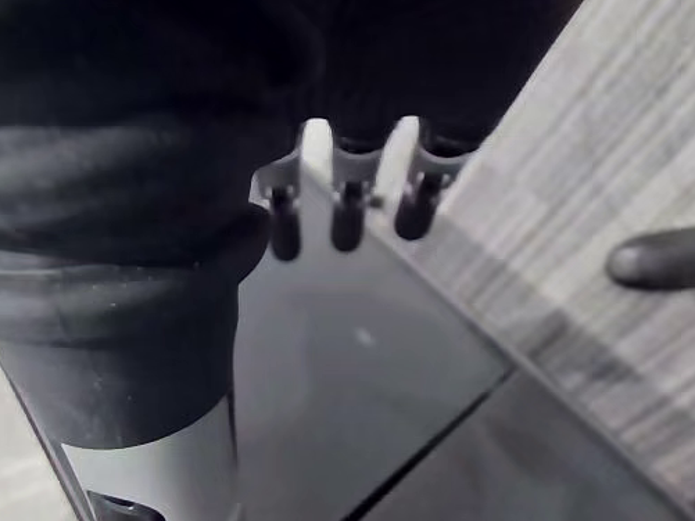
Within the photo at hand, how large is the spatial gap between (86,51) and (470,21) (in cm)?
5.3

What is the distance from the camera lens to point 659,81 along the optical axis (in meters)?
0.522

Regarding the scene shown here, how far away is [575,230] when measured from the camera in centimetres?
58.0

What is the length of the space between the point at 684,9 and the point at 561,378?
45.9 centimetres

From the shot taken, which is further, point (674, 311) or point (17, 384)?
point (674, 311)

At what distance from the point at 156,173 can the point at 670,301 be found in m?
0.633

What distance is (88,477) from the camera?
0.063m

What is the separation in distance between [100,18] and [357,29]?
3.7cm

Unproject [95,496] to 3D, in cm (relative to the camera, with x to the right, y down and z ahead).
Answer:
(-4.3, 4.0, 6.5)

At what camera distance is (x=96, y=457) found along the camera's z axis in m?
0.061

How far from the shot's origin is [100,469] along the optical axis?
0.062m

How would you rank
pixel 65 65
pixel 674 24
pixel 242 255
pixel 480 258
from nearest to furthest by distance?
pixel 65 65 < pixel 242 255 < pixel 674 24 < pixel 480 258

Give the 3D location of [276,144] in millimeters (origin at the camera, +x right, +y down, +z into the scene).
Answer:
(-11, -17, 64)

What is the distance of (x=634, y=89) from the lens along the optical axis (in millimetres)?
535

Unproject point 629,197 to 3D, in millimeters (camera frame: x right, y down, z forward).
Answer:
(340, -75, 545)

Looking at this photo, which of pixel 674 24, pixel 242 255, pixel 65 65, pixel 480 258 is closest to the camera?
pixel 65 65

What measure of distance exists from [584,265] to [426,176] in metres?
0.519

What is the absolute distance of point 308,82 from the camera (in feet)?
0.207

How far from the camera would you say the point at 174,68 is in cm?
4.5

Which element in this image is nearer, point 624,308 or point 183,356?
point 183,356

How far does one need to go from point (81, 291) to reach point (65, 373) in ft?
0.044

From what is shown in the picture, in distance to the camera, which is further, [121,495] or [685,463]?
[685,463]

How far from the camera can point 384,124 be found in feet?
0.288
